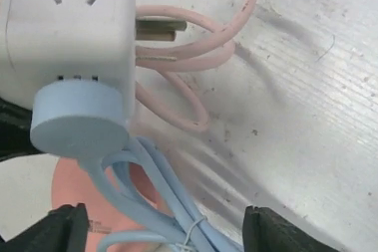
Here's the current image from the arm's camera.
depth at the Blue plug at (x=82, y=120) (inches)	6.0
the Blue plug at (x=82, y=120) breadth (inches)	1.3
